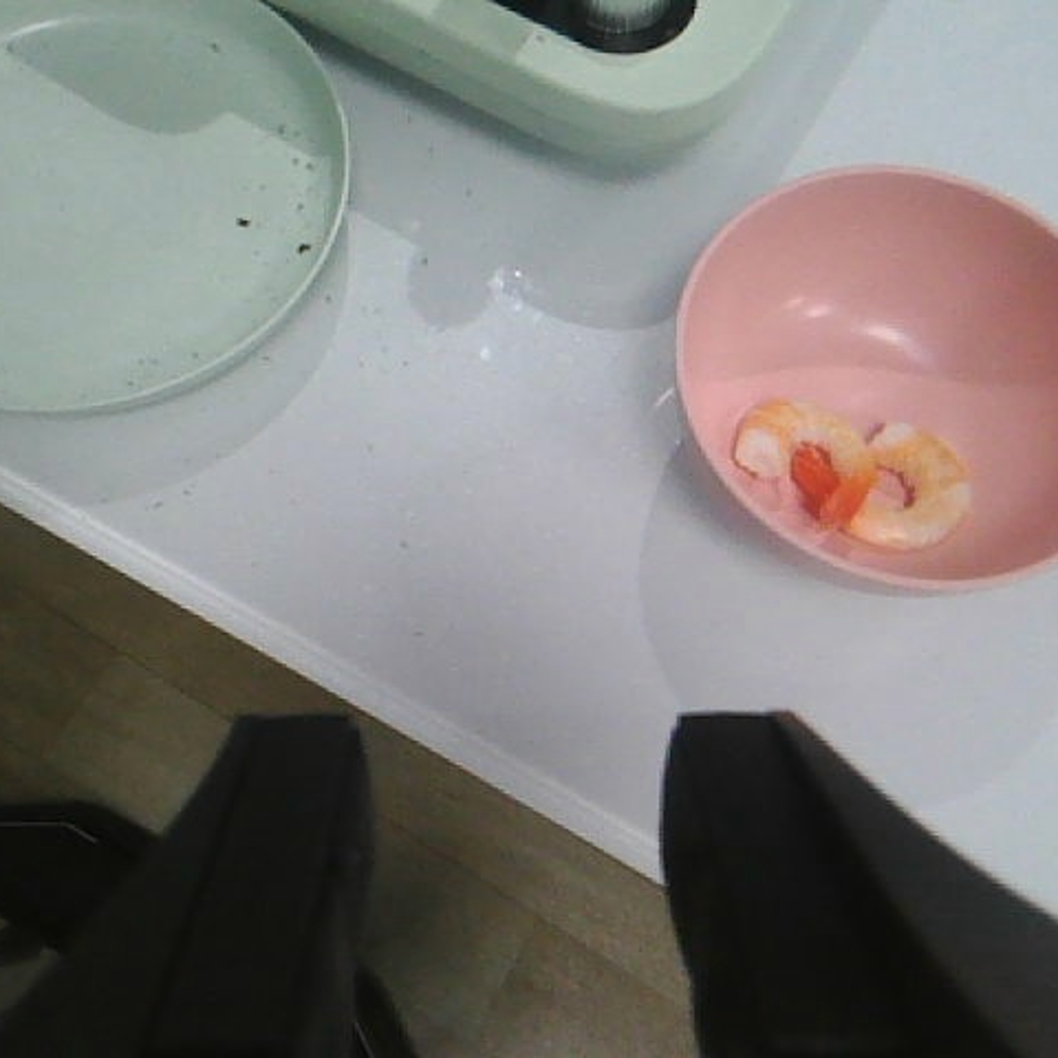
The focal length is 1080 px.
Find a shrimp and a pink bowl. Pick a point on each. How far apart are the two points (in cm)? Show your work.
Shrimp: at (918, 519), depth: about 34.1 cm
Pink bowl: at (878, 296), depth: about 36.1 cm
Difference in the image plane: about 7.4 cm
Depth difference = 36.1 - 34.1 = 2.0 cm
Distance = sqrt(difference in the image plane^2 + depth difference^2) = sqrt(7.4^2 + 2.0^2) = 7.7 cm
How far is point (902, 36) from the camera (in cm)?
43.2
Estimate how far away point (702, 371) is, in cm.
33.5
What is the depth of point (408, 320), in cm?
37.9
